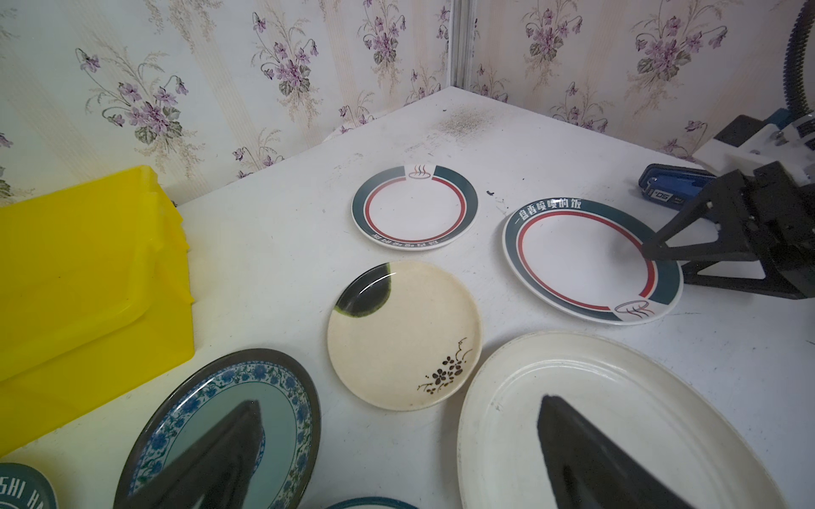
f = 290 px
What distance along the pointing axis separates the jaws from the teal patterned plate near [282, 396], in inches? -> 4.5 inches.
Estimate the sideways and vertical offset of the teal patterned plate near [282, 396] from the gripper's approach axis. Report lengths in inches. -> Shift 4.1 inches left and 5.4 inches down.
